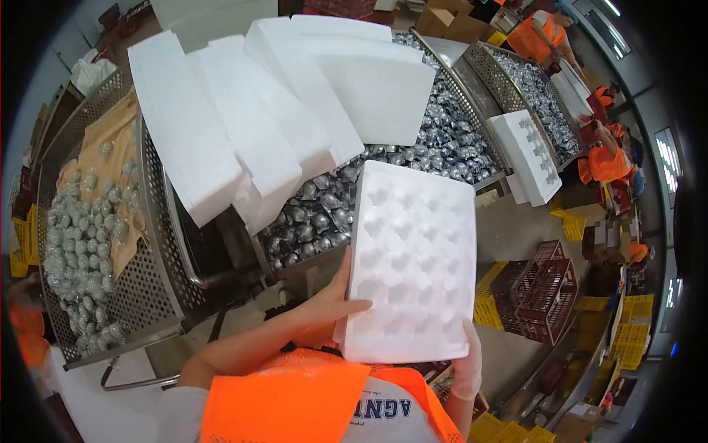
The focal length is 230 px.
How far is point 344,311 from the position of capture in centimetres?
35.1

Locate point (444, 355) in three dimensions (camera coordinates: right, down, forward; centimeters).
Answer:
(18.7, 24.3, 35.8)

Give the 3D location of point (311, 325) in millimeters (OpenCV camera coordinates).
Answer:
(-58, 158, 343)

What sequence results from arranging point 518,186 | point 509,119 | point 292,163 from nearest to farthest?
1. point 292,163
2. point 509,119
3. point 518,186

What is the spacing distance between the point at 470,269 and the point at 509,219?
1.871 meters

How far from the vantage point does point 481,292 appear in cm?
137.7

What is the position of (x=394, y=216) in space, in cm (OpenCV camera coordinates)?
(8.8, -2.3, 41.8)

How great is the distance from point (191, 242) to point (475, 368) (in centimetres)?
73.7

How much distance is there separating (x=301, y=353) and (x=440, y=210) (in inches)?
15.53

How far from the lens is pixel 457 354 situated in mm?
357

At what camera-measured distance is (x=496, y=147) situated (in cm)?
70.7

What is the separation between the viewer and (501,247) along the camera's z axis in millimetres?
1694

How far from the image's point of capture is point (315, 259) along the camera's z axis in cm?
55.5

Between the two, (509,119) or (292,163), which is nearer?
(292,163)

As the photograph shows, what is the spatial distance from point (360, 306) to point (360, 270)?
2.37 inches

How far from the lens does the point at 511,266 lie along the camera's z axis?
1280mm

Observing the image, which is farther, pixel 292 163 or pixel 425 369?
pixel 425 369

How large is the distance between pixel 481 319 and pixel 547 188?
1153 mm

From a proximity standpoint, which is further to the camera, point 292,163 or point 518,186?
point 518,186

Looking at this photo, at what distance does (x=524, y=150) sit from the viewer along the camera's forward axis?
0.628 meters

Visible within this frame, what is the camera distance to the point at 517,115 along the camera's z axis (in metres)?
0.646

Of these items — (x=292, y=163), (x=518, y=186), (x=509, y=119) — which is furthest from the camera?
(x=518, y=186)

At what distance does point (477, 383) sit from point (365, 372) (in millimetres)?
308
